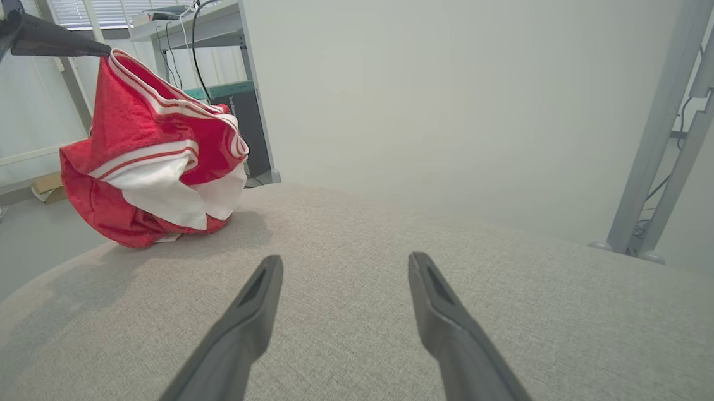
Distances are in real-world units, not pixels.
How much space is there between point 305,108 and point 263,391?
2.778 feet

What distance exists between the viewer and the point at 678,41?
1.442 ft

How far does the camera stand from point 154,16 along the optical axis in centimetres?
138.3

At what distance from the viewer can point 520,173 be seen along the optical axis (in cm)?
62.2

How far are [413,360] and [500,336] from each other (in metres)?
0.064

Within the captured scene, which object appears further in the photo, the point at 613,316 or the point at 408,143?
the point at 408,143

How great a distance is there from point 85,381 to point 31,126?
2.609 m

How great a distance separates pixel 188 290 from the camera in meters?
0.286

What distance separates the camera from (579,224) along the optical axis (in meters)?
0.585

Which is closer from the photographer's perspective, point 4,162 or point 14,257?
point 14,257

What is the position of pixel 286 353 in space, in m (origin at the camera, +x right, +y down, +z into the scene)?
(-0.050, 0.109, 0.208)

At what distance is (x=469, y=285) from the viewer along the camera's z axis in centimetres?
26.5

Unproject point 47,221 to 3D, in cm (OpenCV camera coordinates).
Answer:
(-163.6, 10.2, 151.4)

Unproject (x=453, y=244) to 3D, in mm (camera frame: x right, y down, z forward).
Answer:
(102, 48, 336)

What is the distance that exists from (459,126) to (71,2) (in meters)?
2.692

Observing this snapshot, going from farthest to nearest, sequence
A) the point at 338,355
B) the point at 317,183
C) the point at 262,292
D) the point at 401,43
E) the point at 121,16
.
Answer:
the point at 121,16 → the point at 317,183 → the point at 401,43 → the point at 338,355 → the point at 262,292

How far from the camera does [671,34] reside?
0.441 metres

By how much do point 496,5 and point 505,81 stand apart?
122 millimetres

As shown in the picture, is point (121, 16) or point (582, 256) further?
point (121, 16)

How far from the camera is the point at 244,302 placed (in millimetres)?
81

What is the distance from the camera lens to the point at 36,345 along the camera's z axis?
248 millimetres

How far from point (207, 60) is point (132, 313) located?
2.348 m

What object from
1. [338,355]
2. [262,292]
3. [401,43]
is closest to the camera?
[262,292]
